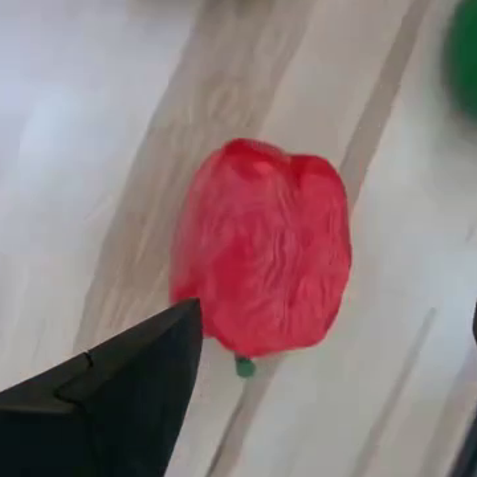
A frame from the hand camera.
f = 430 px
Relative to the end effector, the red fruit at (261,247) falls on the left.
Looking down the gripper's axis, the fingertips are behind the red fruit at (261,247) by 44 mm.
